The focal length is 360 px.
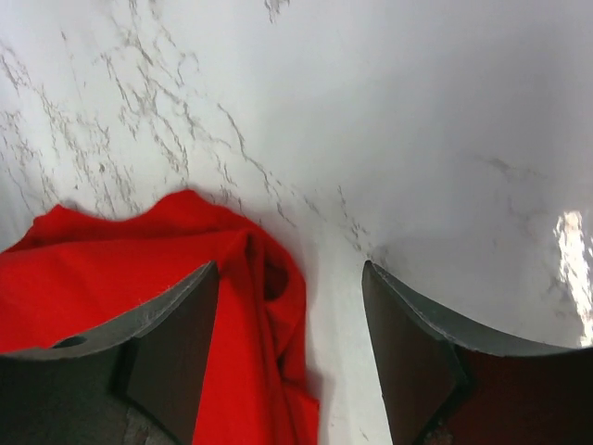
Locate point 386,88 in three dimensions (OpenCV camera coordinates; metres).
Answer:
(0.034, -0.050, 0.133)

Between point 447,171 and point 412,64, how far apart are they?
0.040 meters

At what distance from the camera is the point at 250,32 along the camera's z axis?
156mm

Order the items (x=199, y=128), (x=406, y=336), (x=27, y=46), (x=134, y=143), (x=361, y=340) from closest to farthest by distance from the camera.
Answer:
1. (x=406, y=336)
2. (x=361, y=340)
3. (x=199, y=128)
4. (x=134, y=143)
5. (x=27, y=46)

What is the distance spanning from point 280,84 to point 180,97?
0.061 m

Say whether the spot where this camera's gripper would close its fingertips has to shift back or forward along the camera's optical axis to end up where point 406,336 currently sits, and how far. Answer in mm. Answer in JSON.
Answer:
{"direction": "back", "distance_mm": 54}

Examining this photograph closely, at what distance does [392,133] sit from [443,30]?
0.037 metres

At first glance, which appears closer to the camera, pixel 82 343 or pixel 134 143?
pixel 82 343

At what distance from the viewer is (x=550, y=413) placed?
0.046 meters

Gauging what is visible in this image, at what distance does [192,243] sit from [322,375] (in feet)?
0.299

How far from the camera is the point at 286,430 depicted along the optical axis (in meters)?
0.172

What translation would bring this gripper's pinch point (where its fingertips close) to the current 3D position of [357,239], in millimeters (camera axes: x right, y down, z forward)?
(28, -14, 4)

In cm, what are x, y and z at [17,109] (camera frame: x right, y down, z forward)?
(-20.9, -8.6, 27.0)

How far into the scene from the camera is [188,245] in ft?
0.567

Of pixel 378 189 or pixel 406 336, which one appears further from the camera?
pixel 378 189

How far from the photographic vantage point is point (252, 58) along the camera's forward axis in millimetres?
159

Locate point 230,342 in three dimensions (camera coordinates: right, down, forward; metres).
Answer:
(-0.029, 0.054, 0.163)

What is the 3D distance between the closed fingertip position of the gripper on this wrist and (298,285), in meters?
0.019

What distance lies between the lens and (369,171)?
143 mm

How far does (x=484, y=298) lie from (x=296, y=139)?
0.318ft

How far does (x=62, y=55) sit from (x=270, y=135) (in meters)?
0.165

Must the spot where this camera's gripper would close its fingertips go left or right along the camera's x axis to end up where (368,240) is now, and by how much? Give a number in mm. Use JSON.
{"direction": "right", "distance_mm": 32}

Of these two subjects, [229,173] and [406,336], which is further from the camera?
[229,173]

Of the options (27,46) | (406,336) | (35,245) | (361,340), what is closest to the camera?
(406,336)

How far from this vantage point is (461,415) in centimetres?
6.4

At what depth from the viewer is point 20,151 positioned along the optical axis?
0.281 meters

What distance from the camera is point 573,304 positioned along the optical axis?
11.8cm
